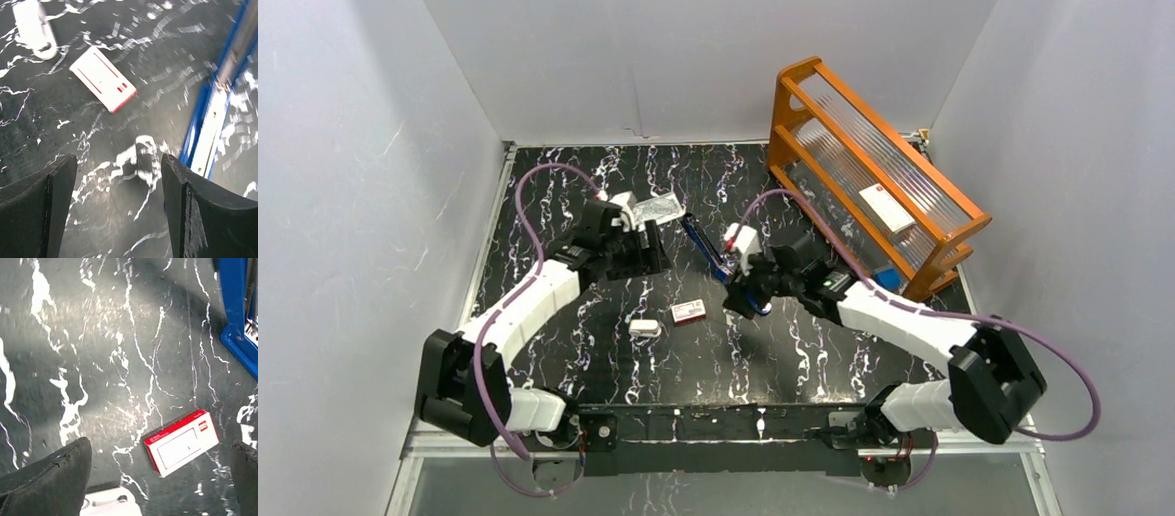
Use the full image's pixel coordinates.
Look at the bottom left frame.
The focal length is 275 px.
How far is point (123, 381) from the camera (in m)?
0.24
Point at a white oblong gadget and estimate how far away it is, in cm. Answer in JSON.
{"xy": [106, 511], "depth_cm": 23.2}
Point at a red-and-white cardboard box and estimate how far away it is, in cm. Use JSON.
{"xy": [181, 442], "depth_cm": 26.4}
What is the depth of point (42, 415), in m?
0.22
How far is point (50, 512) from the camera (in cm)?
9.6
